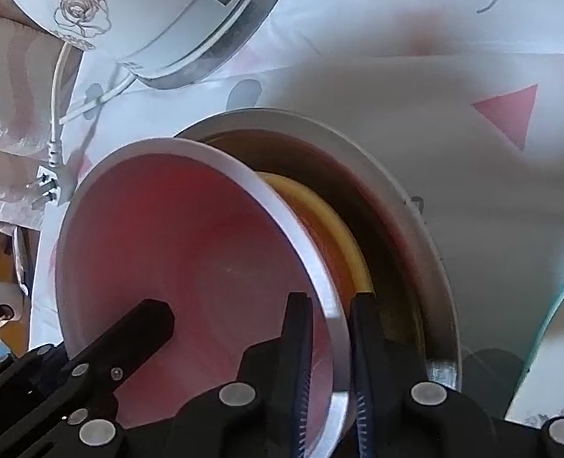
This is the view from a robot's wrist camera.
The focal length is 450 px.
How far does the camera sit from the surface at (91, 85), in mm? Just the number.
345
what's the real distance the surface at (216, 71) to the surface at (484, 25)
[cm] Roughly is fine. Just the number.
15
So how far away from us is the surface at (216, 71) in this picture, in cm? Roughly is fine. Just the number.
25
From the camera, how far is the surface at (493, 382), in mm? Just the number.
143
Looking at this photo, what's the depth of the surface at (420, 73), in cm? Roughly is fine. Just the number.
18
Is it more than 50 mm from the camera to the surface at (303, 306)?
Yes.
